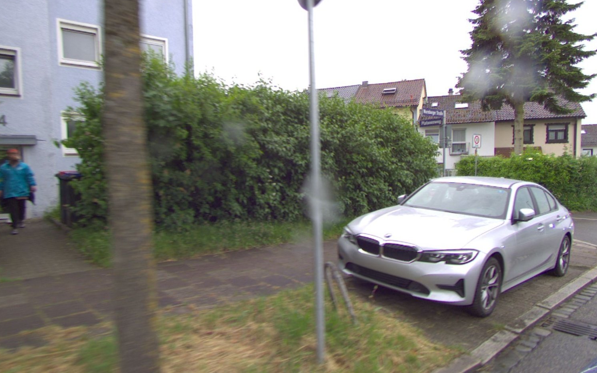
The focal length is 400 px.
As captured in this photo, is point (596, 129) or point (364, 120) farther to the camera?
point (596, 129)

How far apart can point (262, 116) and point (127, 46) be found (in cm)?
607

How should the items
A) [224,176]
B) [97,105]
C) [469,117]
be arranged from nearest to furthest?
[97,105], [224,176], [469,117]

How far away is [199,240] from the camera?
6.41 m

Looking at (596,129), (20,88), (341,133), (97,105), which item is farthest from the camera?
(596,129)

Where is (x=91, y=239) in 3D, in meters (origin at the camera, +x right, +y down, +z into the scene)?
(-3.22, 0.80, 5.95)

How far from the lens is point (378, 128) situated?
10694 mm

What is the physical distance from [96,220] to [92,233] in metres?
0.25

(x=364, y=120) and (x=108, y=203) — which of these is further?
(x=364, y=120)

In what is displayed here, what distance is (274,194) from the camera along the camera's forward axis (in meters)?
8.49

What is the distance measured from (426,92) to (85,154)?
39.0m

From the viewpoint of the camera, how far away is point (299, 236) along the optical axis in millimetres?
7911

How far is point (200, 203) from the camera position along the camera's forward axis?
7534 mm

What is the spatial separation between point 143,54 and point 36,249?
5.17 m

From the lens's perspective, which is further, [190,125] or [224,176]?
[224,176]

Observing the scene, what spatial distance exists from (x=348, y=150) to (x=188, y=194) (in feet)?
14.5

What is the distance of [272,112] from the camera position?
845cm

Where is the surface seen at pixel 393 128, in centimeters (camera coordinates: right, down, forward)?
(271, -161, 1164)

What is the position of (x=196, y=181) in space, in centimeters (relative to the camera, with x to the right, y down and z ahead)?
(-186, -8, 707)

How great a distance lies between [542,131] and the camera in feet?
110

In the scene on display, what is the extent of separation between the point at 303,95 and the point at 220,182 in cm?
337

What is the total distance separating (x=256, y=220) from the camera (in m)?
8.37

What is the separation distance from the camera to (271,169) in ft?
26.9
